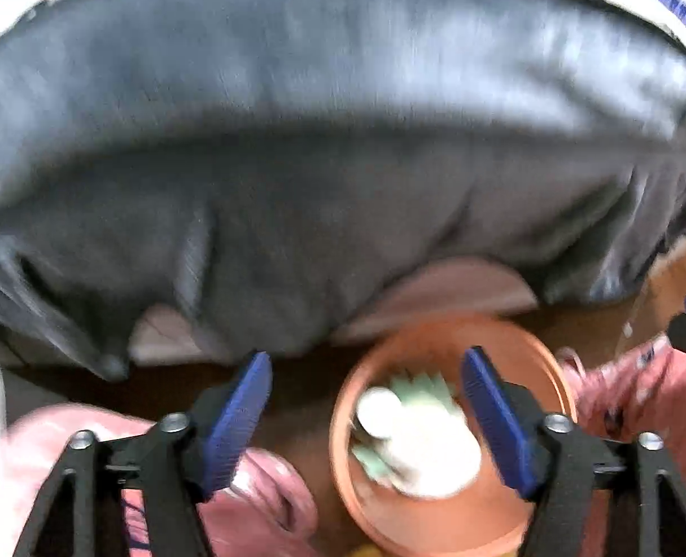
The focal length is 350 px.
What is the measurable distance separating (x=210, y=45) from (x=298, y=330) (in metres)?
0.171

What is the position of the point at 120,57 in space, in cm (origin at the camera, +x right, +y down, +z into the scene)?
(-7.7, -7.2, 8.1)

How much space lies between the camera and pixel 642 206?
0.563ft

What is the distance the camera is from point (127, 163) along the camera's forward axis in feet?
0.325

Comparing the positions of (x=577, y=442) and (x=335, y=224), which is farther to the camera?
(x=335, y=224)

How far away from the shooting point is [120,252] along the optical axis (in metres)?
0.136

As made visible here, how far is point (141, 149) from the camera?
9.7 cm

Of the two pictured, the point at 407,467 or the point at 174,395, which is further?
the point at 174,395

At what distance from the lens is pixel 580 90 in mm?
105

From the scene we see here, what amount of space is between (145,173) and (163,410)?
543 mm

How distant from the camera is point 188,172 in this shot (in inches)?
4.29

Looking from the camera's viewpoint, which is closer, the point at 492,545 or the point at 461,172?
the point at 461,172

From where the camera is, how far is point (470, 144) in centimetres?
11.9

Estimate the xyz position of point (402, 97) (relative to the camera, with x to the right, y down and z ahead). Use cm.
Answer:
(1.9, -5.8, 10.0)

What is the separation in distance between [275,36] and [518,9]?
0.096 metres

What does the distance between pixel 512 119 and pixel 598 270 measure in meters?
0.173

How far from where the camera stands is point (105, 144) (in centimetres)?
9.0
